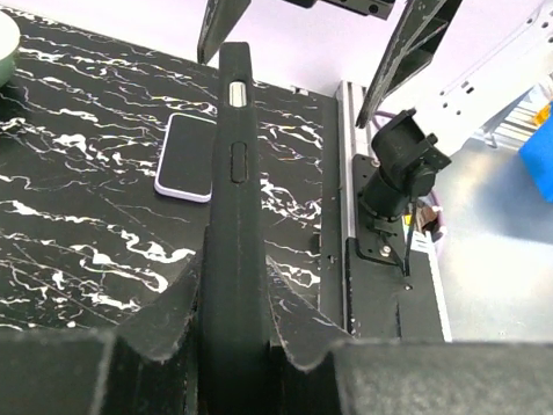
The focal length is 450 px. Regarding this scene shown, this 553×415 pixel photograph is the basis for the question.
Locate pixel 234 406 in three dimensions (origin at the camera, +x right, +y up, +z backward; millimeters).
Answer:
(-7, -35, -79)

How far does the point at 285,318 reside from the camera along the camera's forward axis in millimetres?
91

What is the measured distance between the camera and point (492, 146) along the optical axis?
88.2cm

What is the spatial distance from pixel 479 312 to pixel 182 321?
1.972 ft

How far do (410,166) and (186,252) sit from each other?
11.29 inches

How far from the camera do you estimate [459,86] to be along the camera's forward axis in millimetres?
528

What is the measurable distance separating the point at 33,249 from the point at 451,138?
48.4 centimetres

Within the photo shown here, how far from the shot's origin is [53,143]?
1.852ft

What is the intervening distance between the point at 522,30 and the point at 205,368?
1.775 ft

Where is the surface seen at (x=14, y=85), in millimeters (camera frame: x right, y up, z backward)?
(-370, 173, -608)

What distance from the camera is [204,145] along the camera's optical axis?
63.1cm

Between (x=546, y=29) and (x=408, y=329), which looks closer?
(x=546, y=29)

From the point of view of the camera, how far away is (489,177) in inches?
31.94

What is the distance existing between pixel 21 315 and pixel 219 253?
41.4 centimetres

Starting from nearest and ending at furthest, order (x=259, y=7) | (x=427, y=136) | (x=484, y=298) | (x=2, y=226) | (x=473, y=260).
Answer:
(x=2, y=226), (x=427, y=136), (x=484, y=298), (x=473, y=260), (x=259, y=7)

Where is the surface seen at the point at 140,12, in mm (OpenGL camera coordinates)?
(-240, 346, -780)

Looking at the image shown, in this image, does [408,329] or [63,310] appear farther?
[408,329]

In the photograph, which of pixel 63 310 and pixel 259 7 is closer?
pixel 63 310

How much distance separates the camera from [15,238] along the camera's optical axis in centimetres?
46.7

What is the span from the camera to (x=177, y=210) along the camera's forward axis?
559 mm

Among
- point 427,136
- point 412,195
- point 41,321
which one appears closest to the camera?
point 41,321

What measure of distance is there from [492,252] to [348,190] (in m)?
0.23

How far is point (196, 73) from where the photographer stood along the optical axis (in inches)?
29.59
